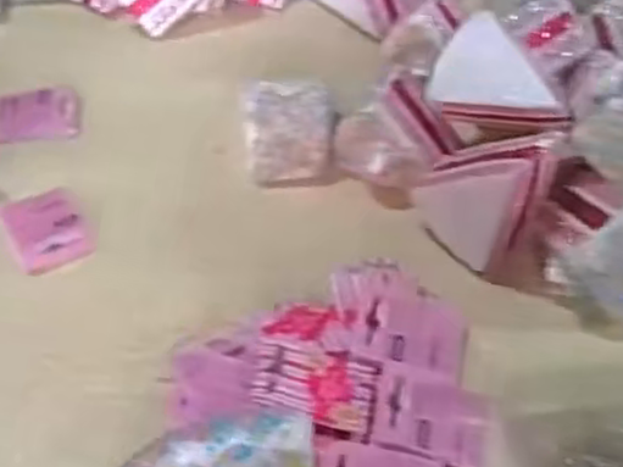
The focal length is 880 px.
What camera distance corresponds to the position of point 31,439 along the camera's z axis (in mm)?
439

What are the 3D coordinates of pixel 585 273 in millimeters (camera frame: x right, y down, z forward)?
(146, 21, 484)

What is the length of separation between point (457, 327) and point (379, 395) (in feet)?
0.223

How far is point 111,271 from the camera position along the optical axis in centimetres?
51.5

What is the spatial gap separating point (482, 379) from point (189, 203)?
8.28 inches

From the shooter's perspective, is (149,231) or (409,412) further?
(149,231)

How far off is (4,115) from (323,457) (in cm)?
31.5

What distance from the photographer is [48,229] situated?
0.523 metres

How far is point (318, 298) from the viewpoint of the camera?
51.2 cm

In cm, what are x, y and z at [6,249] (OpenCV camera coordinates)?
(-18.0, 0.9, 50.7)

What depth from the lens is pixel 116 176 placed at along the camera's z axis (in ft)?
1.852

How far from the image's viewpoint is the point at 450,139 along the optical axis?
0.569 meters

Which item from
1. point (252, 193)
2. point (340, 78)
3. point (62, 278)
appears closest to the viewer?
point (62, 278)

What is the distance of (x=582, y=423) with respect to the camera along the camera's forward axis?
1.576 feet

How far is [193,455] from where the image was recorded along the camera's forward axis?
0.259m

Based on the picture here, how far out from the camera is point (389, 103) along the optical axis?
545mm

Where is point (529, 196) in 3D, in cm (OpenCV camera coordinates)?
(12.2, -2.1, 50.3)

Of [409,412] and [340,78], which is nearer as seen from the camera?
[409,412]

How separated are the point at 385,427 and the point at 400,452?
0.050 feet

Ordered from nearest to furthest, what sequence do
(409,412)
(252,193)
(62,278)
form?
(409,412) → (62,278) → (252,193)

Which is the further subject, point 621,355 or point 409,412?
point 621,355

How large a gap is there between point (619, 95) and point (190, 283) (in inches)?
10.56

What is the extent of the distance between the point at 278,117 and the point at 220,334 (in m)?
0.145
